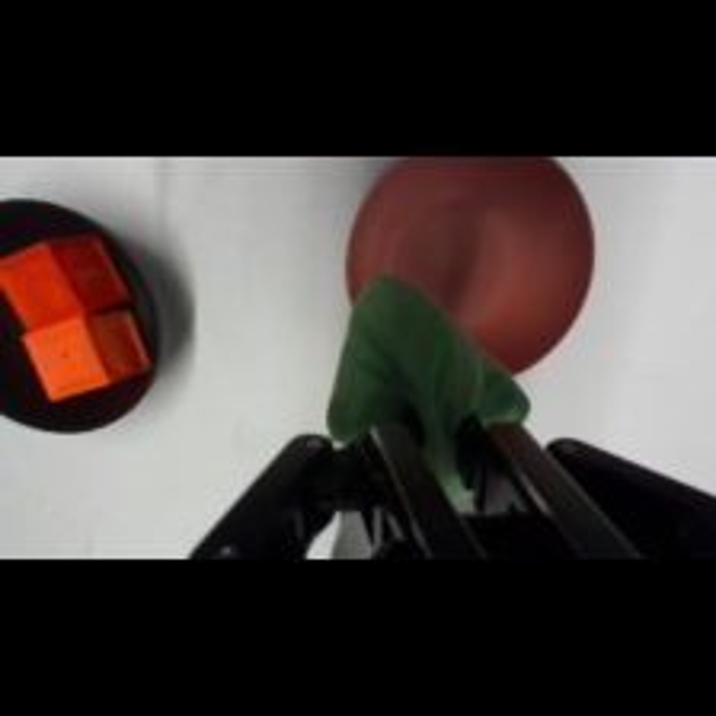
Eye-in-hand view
<question>What's the depth of the green triangle at <407, 372> in this frame? No need to be exact.</question>
<answer>137 millimeters</answer>
<question>how far away is the pink bowl at <487, 241> from the camera in this shot
No need to be exact.</question>
<answer>320 millimeters</answer>
<question>Say which is nearer to the lens: the spot at <417, 420> or the spot at <637, 212>.</question>
<answer>The spot at <417, 420></answer>
<question>Depth of the spot at <628, 196> from the viewer? No need to be exact.</question>
<answer>317 millimeters</answer>
<question>Is the spot at <202, 225> or the spot at <36, 513> the nearer one?</question>
<answer>The spot at <202, 225></answer>
<question>Need depth of the spot at <538, 186> from the camera. No need to be exact.</question>
<answer>282 millimeters</answer>
